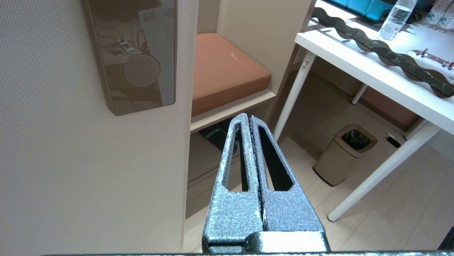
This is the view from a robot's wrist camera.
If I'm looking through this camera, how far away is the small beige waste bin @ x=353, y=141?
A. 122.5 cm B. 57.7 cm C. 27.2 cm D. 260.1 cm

A.

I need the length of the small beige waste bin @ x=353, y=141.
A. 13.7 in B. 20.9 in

A.

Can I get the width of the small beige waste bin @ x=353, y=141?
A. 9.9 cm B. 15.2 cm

B.

